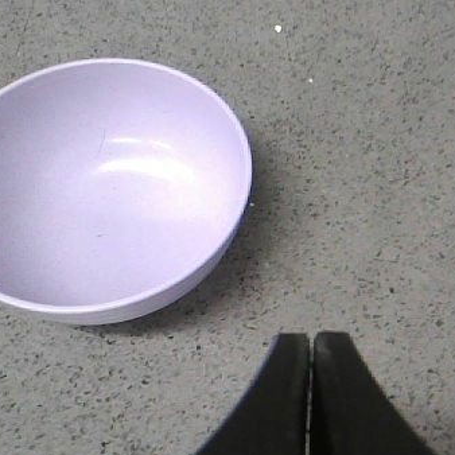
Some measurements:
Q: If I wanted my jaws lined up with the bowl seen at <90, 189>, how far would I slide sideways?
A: Looks like 11.1 cm left.
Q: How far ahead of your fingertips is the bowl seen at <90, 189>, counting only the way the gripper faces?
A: Still 22.2 cm.
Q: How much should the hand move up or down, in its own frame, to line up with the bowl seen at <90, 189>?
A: Move the gripper 3.8 cm down.
